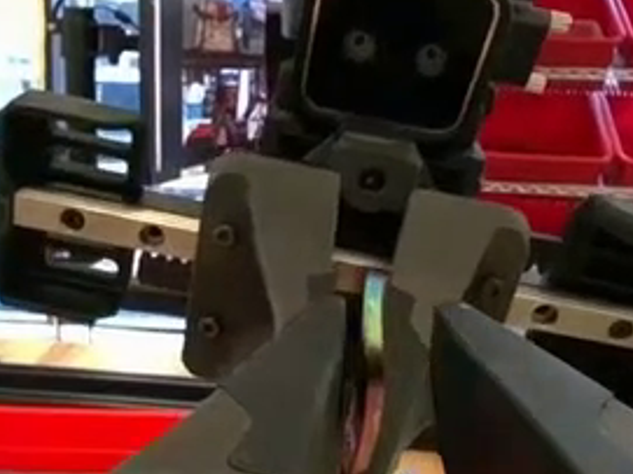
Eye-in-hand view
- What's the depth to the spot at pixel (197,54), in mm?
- 1127mm
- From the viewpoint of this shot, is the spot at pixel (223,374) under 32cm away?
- yes
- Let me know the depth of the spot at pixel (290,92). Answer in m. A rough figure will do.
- 0.20m
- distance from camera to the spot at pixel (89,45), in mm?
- 1184mm
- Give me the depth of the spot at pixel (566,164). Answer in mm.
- 2432mm
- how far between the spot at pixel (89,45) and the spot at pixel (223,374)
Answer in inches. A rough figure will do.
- 43in
